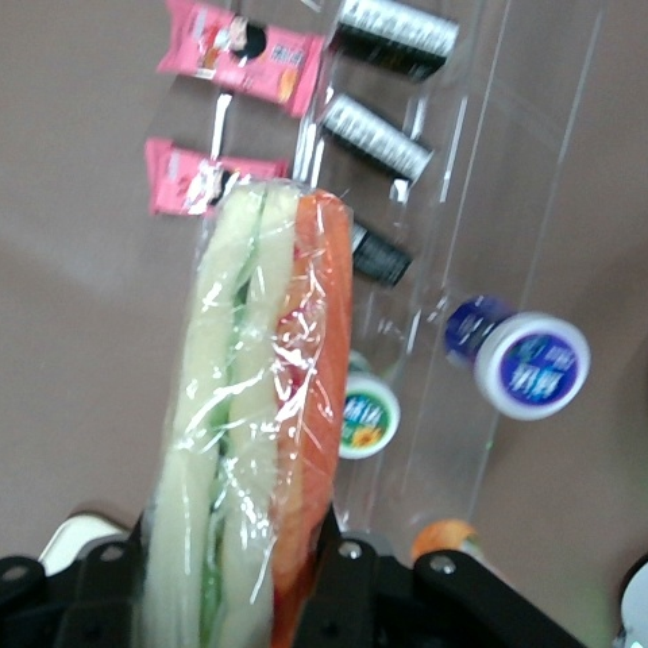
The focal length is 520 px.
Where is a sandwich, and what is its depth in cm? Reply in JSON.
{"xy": [259, 432], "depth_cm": 13.1}
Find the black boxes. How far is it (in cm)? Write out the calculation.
Location: (380, 138)
Opposite edges: (330, 108), (423, 171)
Apparent size = sqrt((423 - 330)**2 + (171 - 108)**2) = 112 px
Actual size ~ 7.3 cm
Distance = focal length * actual size / apparent size = 520 * 7.3 / 112 = 33.9 cm
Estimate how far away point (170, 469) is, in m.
0.125
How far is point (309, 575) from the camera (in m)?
0.120
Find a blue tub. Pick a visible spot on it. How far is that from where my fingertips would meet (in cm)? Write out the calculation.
Where the fingertips would meet: pixel (246, 503), depth ~ 15.5 cm
Blue tub: pixel (519, 361), depth ~ 27.8 cm
Forward = object depth - fingertip depth = 27.8 - 15.5 = 12.3 cm
Right of the fingertips ~ 13.9 cm
Down from the fingertips ~ -3.4 cm
Straight-line distance = sqrt(forward**2 + right**2 + down**2) = sqrt(12.3**2 + 13.9**2 + (-3.4)**2) = 18.9 cm
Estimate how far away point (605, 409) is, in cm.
53.8
